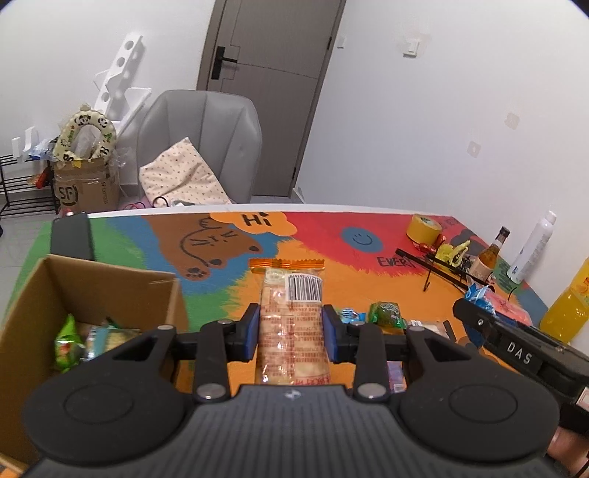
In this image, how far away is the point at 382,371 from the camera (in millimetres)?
68

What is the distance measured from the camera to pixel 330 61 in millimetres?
1653

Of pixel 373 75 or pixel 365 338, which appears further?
pixel 373 75

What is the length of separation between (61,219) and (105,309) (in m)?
0.280

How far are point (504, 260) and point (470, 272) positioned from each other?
0.318 m

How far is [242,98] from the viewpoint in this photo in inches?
37.71

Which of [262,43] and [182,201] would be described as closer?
[182,201]

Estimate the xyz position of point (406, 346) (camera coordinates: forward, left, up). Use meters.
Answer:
(0.091, -0.043, -0.037)

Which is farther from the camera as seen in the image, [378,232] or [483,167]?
[483,167]

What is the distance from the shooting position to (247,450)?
4.1 cm

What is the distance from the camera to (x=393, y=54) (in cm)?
110.0

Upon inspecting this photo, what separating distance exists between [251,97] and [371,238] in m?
1.568

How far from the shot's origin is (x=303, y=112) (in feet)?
6.195

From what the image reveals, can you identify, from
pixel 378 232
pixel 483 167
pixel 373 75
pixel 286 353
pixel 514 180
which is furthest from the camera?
pixel 373 75

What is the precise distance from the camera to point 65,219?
0.369m

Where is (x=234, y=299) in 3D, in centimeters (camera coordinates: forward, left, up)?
(35.6, 7.6, -7.2)

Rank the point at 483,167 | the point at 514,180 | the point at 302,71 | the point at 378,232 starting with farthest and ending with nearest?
the point at 302,71, the point at 483,167, the point at 514,180, the point at 378,232

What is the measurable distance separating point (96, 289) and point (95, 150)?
1.513m

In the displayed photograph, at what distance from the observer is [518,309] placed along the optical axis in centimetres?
46.5

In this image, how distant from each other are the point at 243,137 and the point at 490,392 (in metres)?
1.026

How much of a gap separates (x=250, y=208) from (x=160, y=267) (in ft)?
0.820

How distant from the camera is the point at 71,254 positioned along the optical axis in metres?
0.315

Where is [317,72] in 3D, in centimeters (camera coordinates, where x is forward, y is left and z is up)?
(171.1, -19.3, 126.3)
